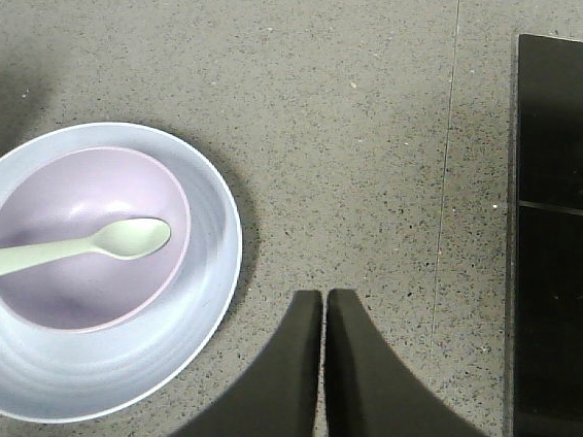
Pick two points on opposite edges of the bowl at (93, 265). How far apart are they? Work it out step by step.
Physical span ≈ 13.1 cm
Edge pixels: (93, 147), (93, 330)
Span in pixels = 330 − 147 = 183 px
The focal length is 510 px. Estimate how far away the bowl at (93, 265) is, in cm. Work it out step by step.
Depth = focal length × physical span / span in pixels = 510 × 13.1 / 183 = 36.5 cm
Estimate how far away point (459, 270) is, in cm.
40.0
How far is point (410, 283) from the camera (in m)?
0.39
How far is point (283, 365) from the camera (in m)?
0.08
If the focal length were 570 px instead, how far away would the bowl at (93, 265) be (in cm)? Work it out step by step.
Depth = focal length × physical span / span in pixels = 570 × 13.1 / 183 = 40.8 cm
